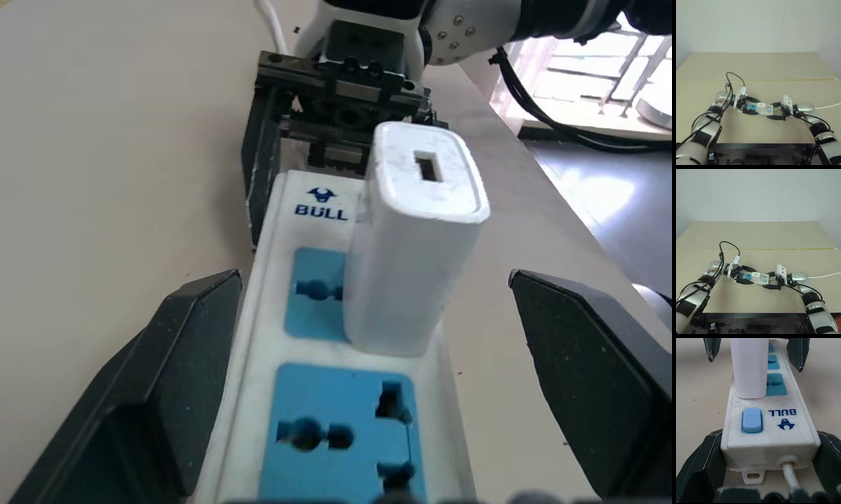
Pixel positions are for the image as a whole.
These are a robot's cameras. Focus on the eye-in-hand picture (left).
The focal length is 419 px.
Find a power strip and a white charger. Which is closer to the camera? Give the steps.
Power strip: pixel (314, 316), depth ≈ 11.3 cm
White charger: pixel (414, 247), depth ≈ 8.7 cm
Depths: 8.7 < 11.3
Answer: white charger
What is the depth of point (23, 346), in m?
0.13
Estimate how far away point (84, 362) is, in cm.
13.2
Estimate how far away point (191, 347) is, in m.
0.07
